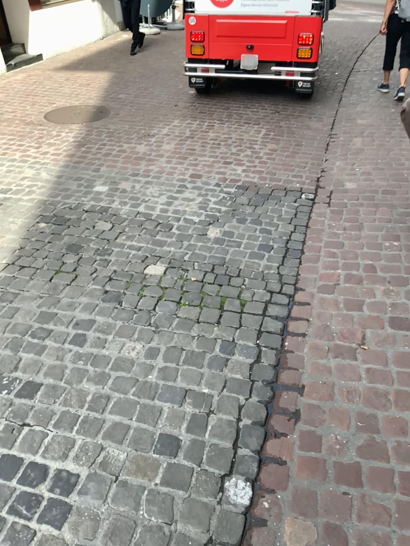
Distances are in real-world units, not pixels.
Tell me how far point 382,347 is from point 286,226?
4.05 ft

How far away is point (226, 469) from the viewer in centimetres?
158

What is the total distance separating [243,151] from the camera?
4.22m

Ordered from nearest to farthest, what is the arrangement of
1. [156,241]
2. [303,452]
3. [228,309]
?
[303,452] < [228,309] < [156,241]

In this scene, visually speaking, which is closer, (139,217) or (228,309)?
(228,309)

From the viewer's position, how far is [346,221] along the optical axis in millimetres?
3066

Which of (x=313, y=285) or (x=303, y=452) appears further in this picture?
(x=313, y=285)

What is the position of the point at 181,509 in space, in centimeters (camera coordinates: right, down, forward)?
(-7, 77, 146)

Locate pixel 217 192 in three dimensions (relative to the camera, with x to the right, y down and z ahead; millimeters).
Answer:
(106, -578, 3512)

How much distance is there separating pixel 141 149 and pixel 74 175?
77cm

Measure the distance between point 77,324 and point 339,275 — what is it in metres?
1.42

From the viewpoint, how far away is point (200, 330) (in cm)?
218

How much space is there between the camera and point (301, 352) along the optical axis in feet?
6.76

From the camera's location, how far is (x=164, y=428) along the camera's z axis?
67.4 inches

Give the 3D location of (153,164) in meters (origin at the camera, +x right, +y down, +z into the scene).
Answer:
(-0.44, -0.89, 3.96)

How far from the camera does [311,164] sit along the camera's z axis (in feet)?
13.1

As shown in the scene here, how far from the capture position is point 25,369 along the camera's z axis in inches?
76.5

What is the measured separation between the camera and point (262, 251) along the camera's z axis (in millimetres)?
2785

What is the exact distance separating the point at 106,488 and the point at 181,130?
3.86 meters

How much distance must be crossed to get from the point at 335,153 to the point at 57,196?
8.17 ft

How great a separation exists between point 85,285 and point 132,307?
33 centimetres

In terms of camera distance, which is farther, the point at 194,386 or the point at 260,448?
the point at 194,386

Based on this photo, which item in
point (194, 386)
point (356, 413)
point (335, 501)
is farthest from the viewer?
point (194, 386)
